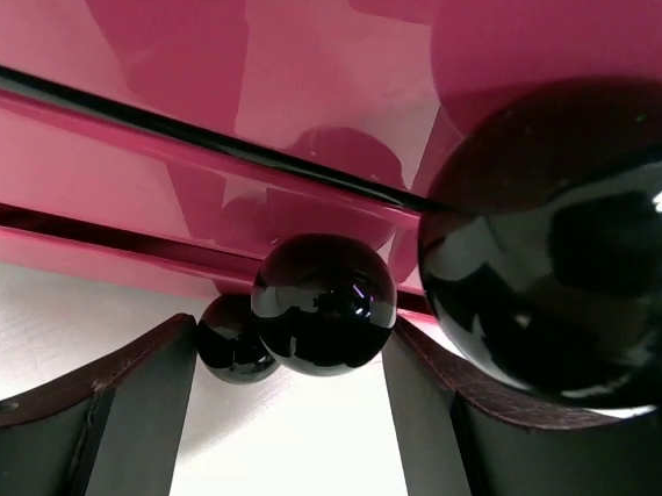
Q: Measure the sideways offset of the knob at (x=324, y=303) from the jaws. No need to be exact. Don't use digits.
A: one centimetre to the right
